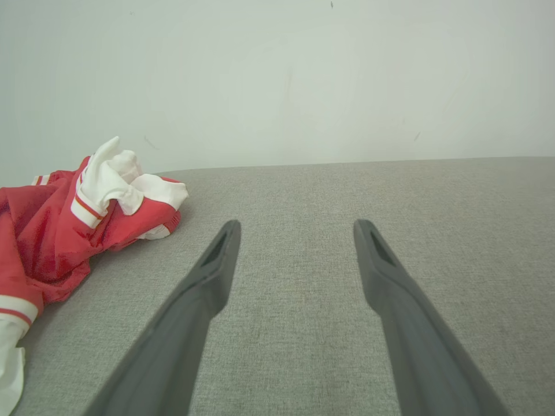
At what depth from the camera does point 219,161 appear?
0.659m

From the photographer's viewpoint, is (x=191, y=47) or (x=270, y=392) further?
(x=191, y=47)

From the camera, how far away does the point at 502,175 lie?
0.375 m

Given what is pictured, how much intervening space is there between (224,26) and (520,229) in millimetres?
572

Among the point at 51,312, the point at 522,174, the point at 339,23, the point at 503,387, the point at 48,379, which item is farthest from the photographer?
the point at 339,23

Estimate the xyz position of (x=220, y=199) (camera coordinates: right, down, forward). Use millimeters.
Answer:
(-77, -11, 387)

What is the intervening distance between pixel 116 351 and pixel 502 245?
34.7 cm

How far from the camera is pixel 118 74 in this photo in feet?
1.938

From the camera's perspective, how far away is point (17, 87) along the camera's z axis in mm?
615

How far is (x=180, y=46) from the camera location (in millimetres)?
560

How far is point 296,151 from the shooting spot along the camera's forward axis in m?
0.636

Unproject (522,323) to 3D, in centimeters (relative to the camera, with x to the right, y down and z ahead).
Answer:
(18.0, 8.5, 18.6)

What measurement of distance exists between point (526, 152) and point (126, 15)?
34.63 inches

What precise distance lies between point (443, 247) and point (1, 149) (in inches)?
37.07

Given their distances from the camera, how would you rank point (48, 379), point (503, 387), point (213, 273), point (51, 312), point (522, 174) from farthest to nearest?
point (522, 174)
point (51, 312)
point (48, 379)
point (503, 387)
point (213, 273)

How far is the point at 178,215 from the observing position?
1.124ft

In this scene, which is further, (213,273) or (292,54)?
(292,54)

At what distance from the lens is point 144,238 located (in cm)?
31.8

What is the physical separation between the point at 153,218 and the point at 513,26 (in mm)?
698

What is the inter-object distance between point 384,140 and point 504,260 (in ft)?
1.391

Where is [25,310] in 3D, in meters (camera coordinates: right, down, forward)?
(-0.198, 0.080, 0.217)

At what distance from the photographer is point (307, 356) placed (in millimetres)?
192

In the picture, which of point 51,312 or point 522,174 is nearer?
point 51,312
